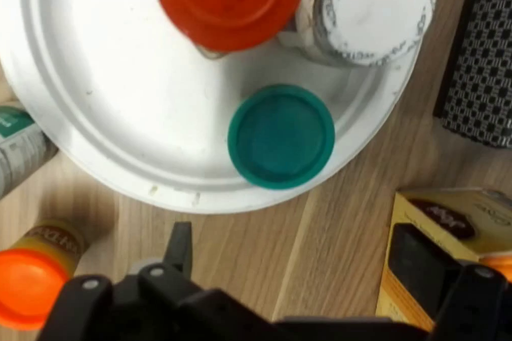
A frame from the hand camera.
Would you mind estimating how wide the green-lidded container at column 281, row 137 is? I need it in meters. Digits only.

0.05

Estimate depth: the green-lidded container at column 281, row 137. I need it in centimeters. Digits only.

18

